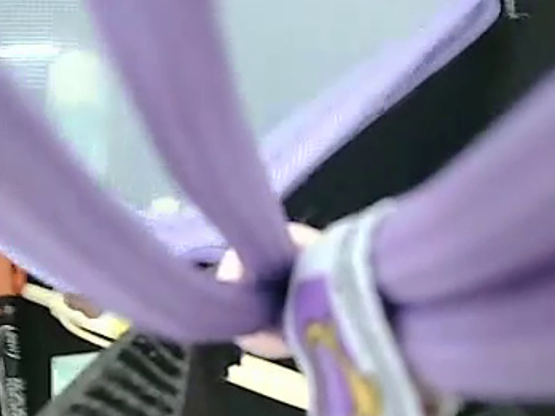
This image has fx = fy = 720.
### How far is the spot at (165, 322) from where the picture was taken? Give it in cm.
I'd say 9.6 centimetres.

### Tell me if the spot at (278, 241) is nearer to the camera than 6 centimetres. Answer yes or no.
no

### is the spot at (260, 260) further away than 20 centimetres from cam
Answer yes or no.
no

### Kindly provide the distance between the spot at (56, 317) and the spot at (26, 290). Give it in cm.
approx 1.4 centimetres

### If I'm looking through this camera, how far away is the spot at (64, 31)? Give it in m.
The depth is 0.255 metres.

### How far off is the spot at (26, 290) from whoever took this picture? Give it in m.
Somewhere near 0.257 metres.

